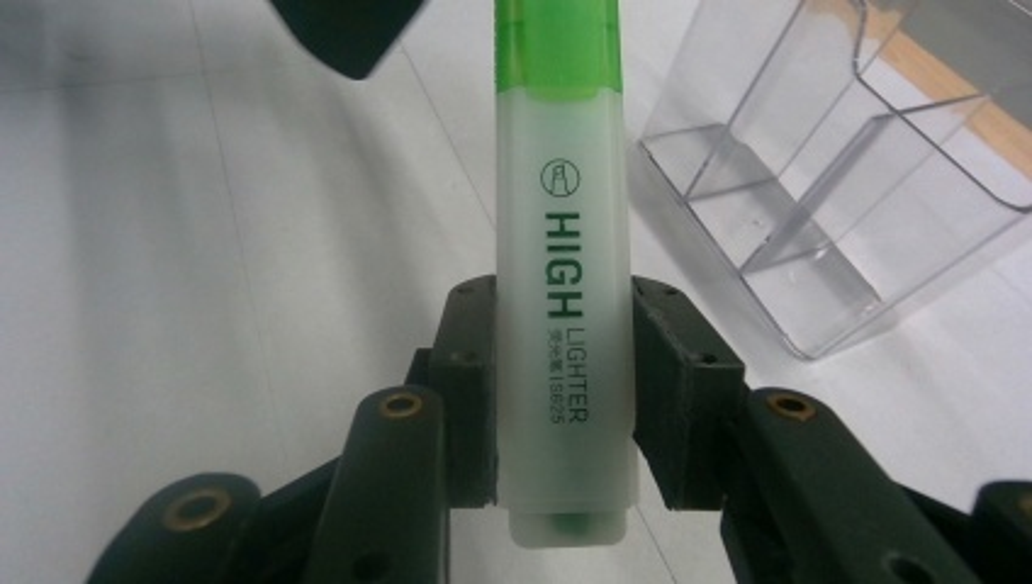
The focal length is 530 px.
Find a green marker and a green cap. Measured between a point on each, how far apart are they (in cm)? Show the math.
Green marker: pixel (568, 478), depth: about 7.8 cm
Green cap: pixel (556, 35), depth: about 8.6 cm
Difference in the image plane: about 6.9 cm
Depth difference = 8.6 - 7.8 = 0.8 cm
Straight-line distance = sqrt(difference in the image plane^2 + depth difference^2) = sqrt(6.9^2 + 0.8^2) = 6.9 cm
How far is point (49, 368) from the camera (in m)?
0.15
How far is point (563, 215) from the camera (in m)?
0.08
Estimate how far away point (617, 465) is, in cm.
7.9
